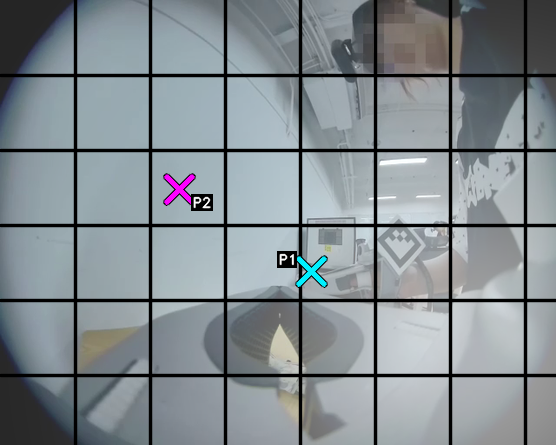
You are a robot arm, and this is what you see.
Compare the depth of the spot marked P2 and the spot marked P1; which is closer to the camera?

The spot marked P2.

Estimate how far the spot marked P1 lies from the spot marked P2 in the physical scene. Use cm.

108 centimeters.

